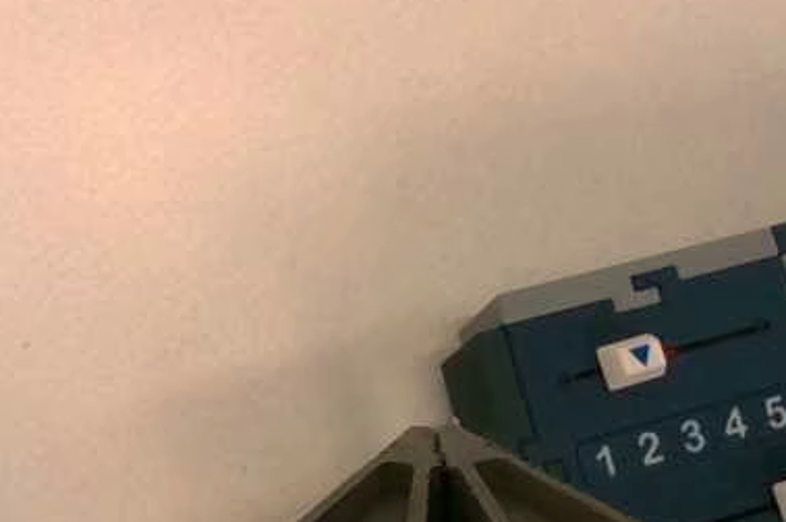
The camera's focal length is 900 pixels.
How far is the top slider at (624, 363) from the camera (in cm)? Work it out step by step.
True span ≈ 2.1 cm
Edge pixels: (599, 371), (665, 352)
Span in the image = √((665 − 599)² + (371 − 352)²) = 69 px
Distance = focal length × true span / span in the image = 900 × 2.1 / 69 = 27.4 cm
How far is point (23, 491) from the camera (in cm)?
34.9
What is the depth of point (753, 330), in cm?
29.6
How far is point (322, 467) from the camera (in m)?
0.360
